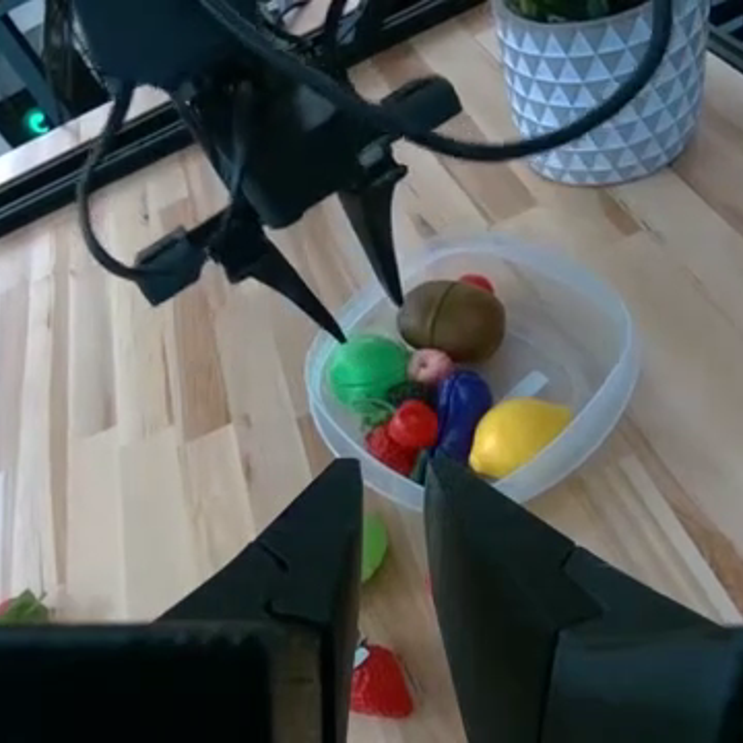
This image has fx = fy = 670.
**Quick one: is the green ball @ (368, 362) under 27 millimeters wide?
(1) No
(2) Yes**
(1)

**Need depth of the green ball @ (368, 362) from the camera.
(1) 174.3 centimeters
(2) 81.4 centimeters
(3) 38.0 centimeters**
(3)

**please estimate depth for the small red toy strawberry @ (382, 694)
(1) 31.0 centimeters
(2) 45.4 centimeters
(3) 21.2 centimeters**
(1)

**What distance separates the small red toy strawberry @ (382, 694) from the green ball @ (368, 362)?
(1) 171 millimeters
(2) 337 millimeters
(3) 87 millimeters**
(1)

